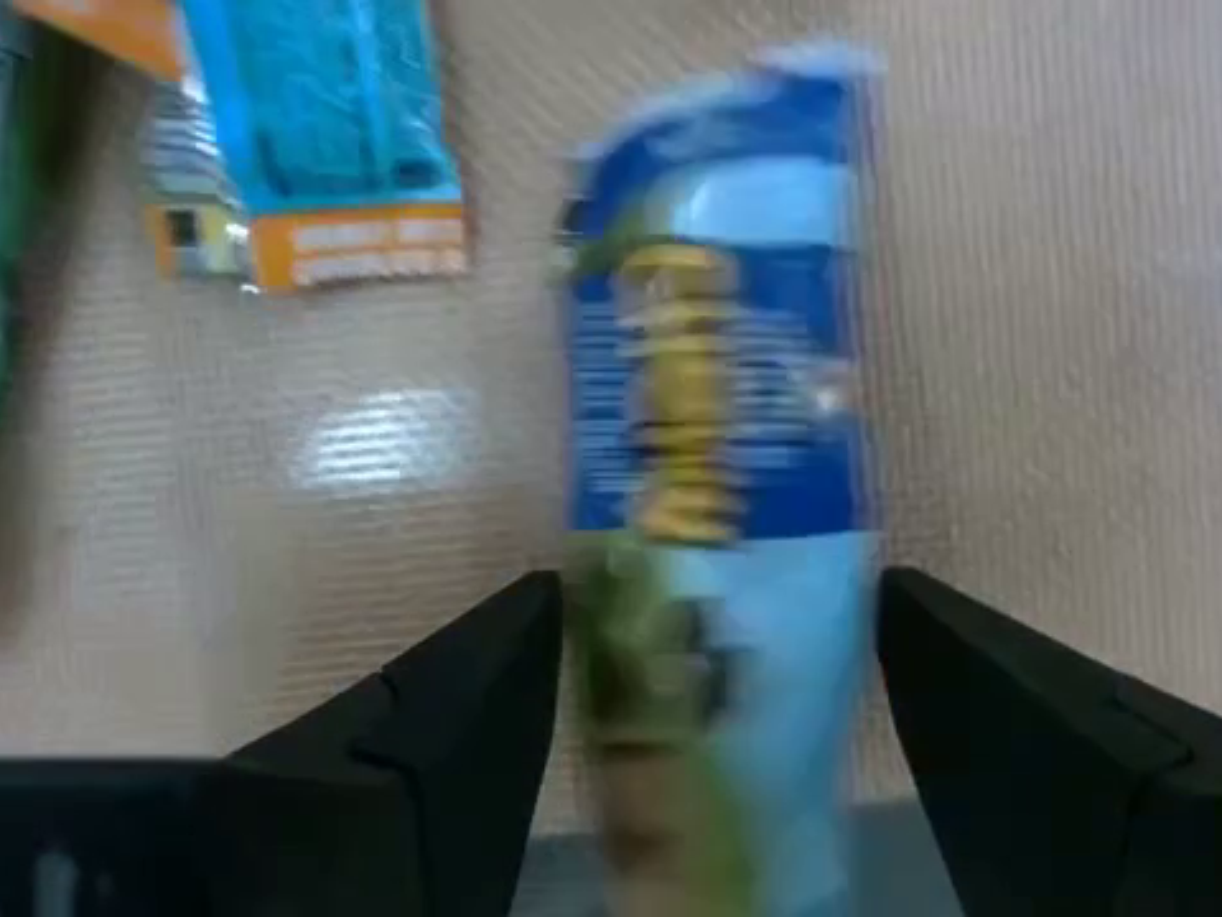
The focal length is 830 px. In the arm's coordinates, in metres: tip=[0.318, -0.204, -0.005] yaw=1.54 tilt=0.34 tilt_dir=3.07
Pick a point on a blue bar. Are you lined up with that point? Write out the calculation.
Blue bar: at (721, 434)
Where the gripper would land: (727, 611)
Error right in the image ≈ -0.003 m
Error up in the image ≈ 0.023 m
Image right, in the arm's axes = (cos(yaw), sin(yaw)) = (cos(1.54), sin(1.54)) = (0.031, 1.000)
Image up, in the arm's axes = (-sin(yaw), cos(yaw)) = (-1.000, 0.031)
Move = error right · image right + error up · image up = -0.003 · (0.031, 1.000) + 0.023 · (-1.000, 0.031) = (-0.023, -0.002) m
New position = tip + move = (0.318, -0.204) + (-0.023, -0.002) = (0.295, -0.206) m
Distance to move = √((-0.023)² + (-0.002)²) = 0.023 m
Lined up (within 0.02 m)? 0.023 ≥ 0.02, so no
